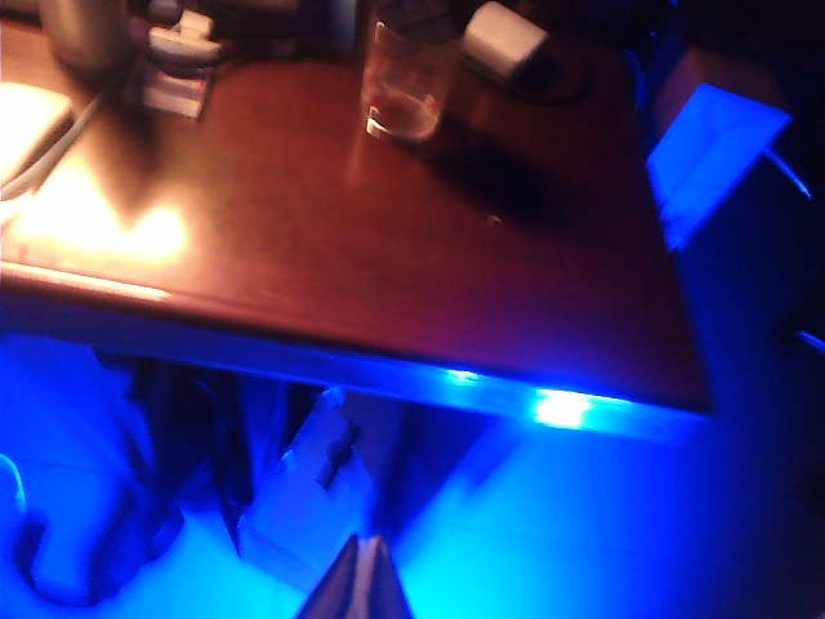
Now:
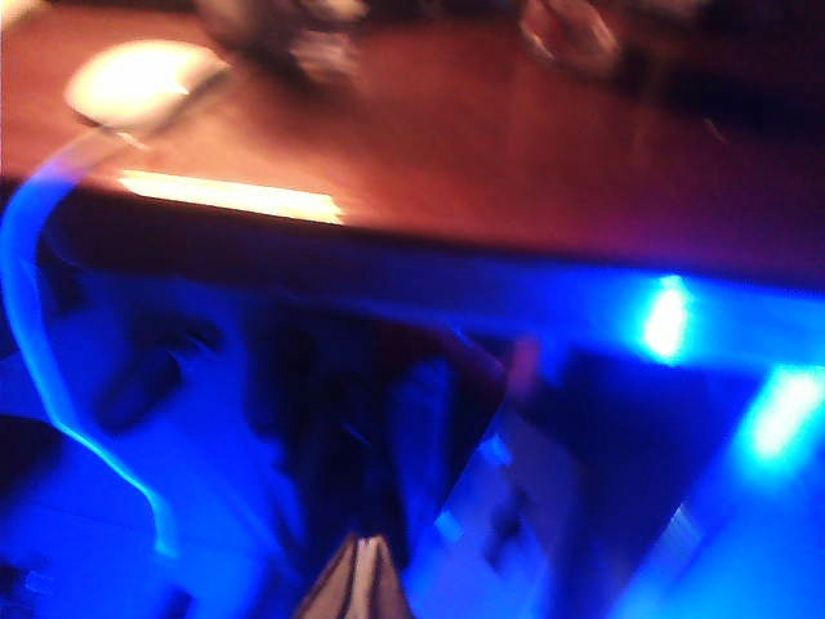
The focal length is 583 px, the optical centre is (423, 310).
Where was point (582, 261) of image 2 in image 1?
[377, 353]
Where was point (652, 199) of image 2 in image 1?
[435, 295]
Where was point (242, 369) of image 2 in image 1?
hidden
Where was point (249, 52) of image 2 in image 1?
[104, 91]
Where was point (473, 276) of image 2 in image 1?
[300, 355]
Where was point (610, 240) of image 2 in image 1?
[399, 336]
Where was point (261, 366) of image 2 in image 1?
hidden
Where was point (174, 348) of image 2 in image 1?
hidden
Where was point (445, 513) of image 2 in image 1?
[289, 451]
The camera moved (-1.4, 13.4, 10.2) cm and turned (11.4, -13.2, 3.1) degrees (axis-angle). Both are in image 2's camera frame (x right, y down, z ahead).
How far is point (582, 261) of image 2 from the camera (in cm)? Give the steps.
Match in image 1: (377, 353)
Lens distortion: small
Corrected for the turn = (377, 353) rotated by (-11.4, 13.2, -3.1) degrees = (519, 473)
Disparity in y = 473 − 261 = 212 px
Pixels from centre = 473 − 310 = 163 px
Depth = (focal length × move down − pixels from centre × move ahead) / disparity = (583 × 13.4 − 163 × 10.2) / 212 = (7812.2 − 1662.6) / 212 = 6149.6 / 212 = 29.0 cm
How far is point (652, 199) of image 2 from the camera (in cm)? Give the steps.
Match in image 1: (435, 295)
Lens distortion: small
Corrected for the turn = (435, 295) rotated by (-11.4, 13.2, -3.1) degrees = (576, 409)
Disparity in y = 409 − 199 = 210 px
Pixels from centre = 409 − 310 = 99 px
Depth = (focal length × move down − pixels from centre × move ahead) / disparity = (583 × 13.4 − 99 × 10.2) / 210 = (7812.2 − 1009.8) / 210 = 6802.4 / 210 = 32.4 cm
